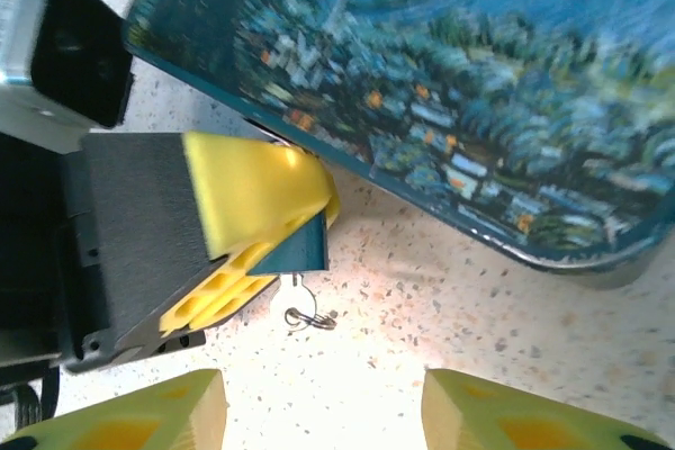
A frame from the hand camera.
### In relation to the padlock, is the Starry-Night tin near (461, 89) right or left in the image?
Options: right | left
right

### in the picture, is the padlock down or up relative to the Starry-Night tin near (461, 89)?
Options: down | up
down

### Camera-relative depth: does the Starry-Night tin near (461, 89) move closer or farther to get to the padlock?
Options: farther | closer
farther

